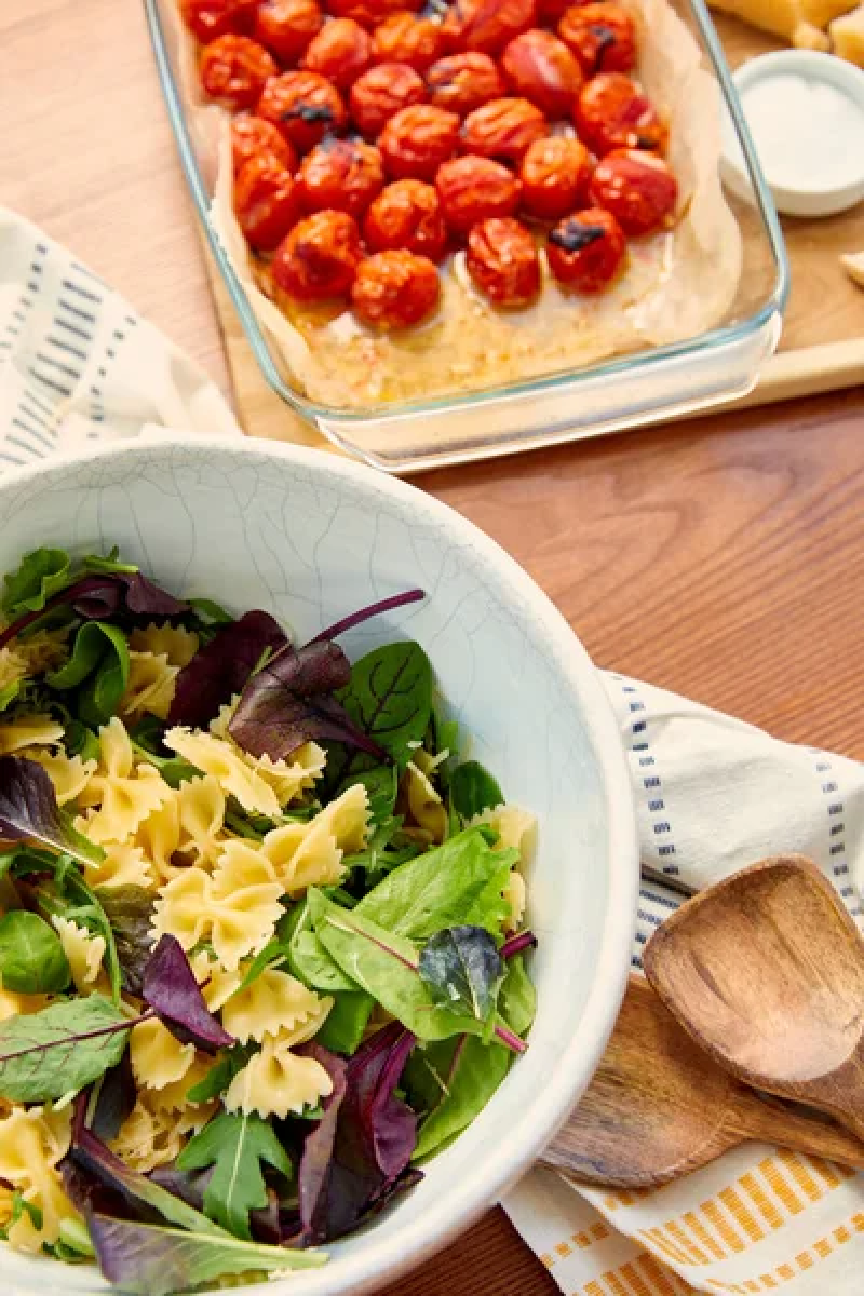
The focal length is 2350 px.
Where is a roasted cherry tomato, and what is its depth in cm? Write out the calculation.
Location: (618, 115)
Endpoints: (579, 93), (664, 145)
Span in pixels = √((664 - 579)² + (145 - 93)²) = 100 px
Physical span ≈ 3.6 cm
Distance = focal length · physical span / span in pixels = 2350 · 3.6 / 100 = 84.6 cm
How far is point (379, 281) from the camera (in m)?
0.81
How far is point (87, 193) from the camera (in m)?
0.81
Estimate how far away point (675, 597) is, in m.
0.72
